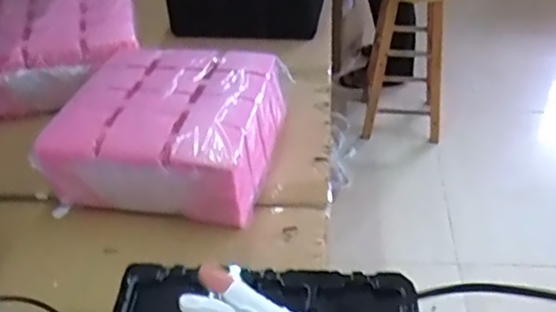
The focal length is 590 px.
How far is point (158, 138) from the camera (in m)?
0.899
